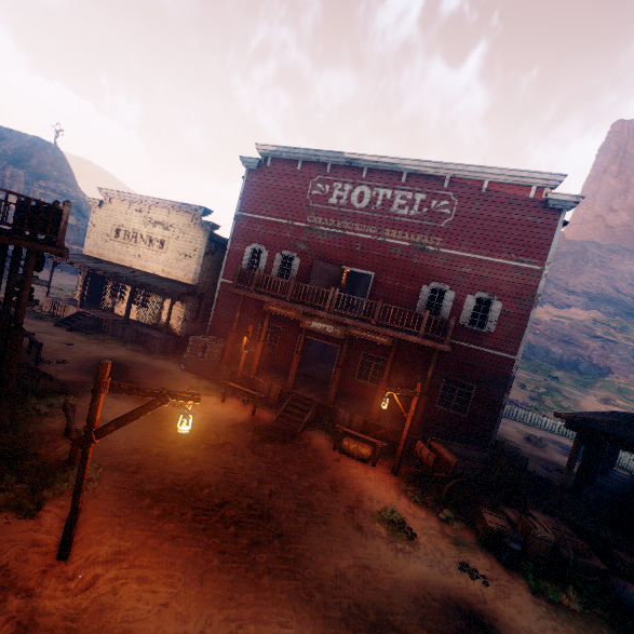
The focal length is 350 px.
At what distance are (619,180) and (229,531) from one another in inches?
4099

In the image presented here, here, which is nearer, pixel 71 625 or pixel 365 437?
pixel 71 625

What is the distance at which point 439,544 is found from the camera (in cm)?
873

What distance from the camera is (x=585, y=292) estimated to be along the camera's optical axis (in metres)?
62.7

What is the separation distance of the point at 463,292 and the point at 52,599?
16.4 metres

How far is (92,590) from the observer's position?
16.7 ft

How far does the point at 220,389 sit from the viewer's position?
1609cm

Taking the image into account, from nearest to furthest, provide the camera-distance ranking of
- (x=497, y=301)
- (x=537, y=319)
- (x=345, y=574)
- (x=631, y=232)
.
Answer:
(x=345, y=574), (x=497, y=301), (x=537, y=319), (x=631, y=232)

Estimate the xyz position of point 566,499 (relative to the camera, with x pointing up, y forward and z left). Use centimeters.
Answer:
(-596, 1135, -811)

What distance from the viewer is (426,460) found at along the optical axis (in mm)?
10864

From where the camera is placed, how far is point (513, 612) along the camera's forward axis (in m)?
7.09

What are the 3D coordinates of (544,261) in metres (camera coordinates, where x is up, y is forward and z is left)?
(2.35, 15.26, -9.77)

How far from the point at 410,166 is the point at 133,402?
15.9 meters

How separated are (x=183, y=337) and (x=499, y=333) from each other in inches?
677

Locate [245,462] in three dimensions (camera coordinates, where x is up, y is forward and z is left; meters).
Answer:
(-4.36, 10.14, 2.15)

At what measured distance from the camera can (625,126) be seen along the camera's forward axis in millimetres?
79757

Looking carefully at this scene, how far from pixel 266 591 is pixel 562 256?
8026 cm

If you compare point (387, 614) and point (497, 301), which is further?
point (497, 301)

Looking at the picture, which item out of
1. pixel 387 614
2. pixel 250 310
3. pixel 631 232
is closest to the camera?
pixel 387 614

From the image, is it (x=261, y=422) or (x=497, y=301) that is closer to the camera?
(x=261, y=422)

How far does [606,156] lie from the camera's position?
8008 cm

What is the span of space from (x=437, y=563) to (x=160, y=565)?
612 cm

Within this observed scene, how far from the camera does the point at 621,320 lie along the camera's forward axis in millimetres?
54484
